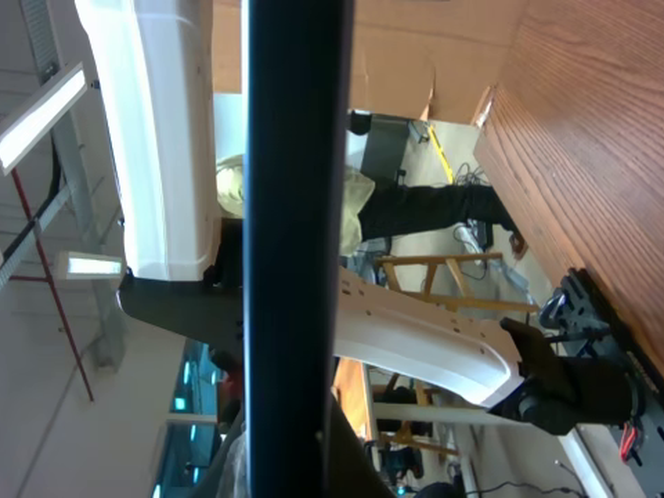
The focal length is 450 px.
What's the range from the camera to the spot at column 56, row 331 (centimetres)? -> About 332.2 centimetres
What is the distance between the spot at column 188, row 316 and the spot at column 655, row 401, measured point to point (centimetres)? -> About 40.1 centimetres
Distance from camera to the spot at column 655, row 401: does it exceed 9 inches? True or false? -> True
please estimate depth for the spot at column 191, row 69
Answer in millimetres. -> About 226 millimetres
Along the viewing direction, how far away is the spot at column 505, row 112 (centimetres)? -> About 73.4 centimetres
